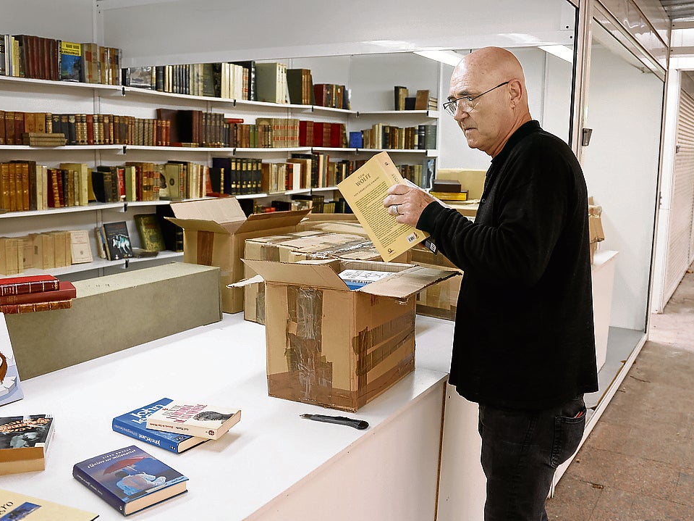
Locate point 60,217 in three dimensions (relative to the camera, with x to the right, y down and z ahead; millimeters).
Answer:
(-2147, -326, 5064)

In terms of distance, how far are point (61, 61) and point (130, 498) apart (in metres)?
4.24

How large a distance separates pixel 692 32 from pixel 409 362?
5002 millimetres

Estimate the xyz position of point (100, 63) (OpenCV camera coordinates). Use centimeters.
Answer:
(-179, -143, 489)

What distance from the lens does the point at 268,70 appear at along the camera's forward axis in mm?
6457

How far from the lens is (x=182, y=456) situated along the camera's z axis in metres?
1.51

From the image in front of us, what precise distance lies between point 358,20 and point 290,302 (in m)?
2.04

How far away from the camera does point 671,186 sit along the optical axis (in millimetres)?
6404

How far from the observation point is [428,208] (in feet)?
5.34

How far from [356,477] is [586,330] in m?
0.70

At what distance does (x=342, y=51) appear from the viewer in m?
3.43

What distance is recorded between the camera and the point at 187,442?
154 centimetres

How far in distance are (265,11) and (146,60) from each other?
1.22 metres

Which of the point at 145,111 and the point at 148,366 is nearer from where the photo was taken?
the point at 148,366

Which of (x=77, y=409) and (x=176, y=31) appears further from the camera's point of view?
(x=176, y=31)

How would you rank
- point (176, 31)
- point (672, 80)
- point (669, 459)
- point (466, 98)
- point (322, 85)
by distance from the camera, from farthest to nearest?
1. point (322, 85)
2. point (672, 80)
3. point (176, 31)
4. point (669, 459)
5. point (466, 98)

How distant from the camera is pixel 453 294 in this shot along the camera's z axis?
8.58ft

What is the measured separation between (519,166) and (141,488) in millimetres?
1062

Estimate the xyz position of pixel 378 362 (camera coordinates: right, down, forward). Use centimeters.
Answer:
(9, 29, 186)

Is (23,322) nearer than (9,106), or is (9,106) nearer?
(23,322)

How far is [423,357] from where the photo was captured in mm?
2275

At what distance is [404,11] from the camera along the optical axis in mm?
3191

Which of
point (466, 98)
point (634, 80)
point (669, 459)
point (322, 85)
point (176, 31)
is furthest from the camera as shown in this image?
point (322, 85)
